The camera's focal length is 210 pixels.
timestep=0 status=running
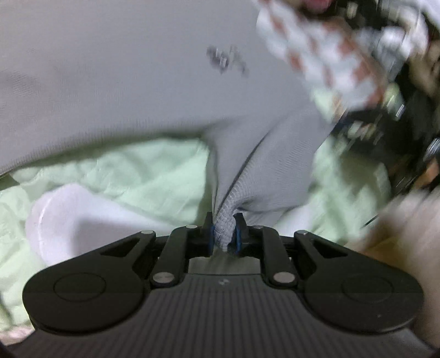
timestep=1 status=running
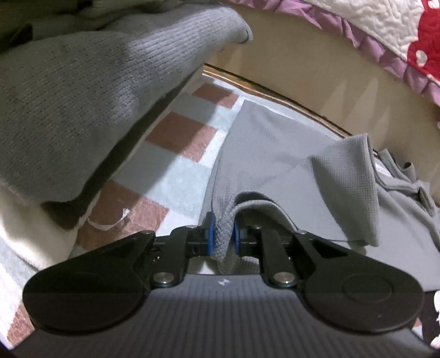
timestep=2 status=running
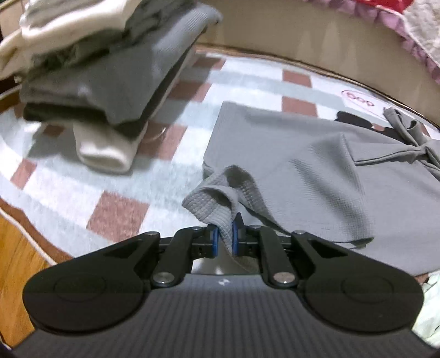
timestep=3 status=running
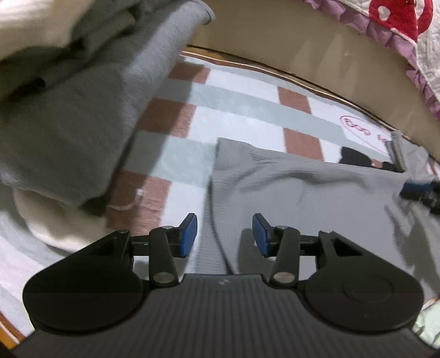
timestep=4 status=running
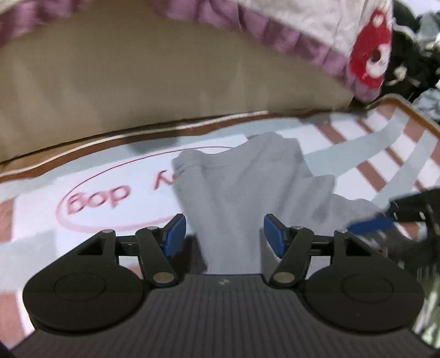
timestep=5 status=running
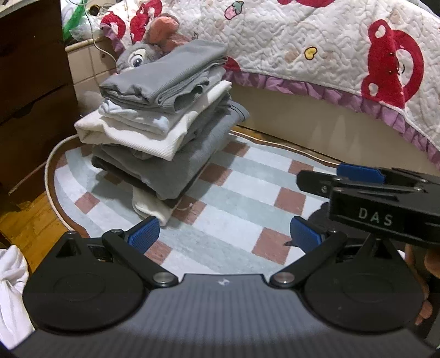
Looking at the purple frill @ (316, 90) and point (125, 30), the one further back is point (125, 30).
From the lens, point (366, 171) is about 15.6 cm away.
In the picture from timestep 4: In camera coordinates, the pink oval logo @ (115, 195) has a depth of 23.2 cm.
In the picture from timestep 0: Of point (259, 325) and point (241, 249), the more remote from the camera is point (241, 249).
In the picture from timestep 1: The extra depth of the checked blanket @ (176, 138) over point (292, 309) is 18.9 cm.
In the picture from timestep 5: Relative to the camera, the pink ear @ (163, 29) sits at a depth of 55.5 cm.
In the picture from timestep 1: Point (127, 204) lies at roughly 16.4 cm from the camera.
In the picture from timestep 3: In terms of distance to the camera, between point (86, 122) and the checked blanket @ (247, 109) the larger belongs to the checked blanket @ (247, 109).
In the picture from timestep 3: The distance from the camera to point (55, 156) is 9.7 cm.
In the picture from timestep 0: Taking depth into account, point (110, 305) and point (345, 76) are 83.7 cm apart.
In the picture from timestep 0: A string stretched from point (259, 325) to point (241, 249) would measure 5.2 cm.
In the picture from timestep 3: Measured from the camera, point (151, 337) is 3.8 cm away.
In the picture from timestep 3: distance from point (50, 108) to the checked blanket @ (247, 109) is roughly 28.1 cm
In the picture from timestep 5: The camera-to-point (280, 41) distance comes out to 48.2 cm.
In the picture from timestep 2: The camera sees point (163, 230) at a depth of 21.6 cm.
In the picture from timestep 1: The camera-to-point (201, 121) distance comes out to 27.4 cm.
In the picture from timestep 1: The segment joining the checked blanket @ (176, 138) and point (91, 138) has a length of 14.4 cm.
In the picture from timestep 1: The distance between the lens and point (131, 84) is 10.5 cm.
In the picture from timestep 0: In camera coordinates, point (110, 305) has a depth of 4.8 cm.
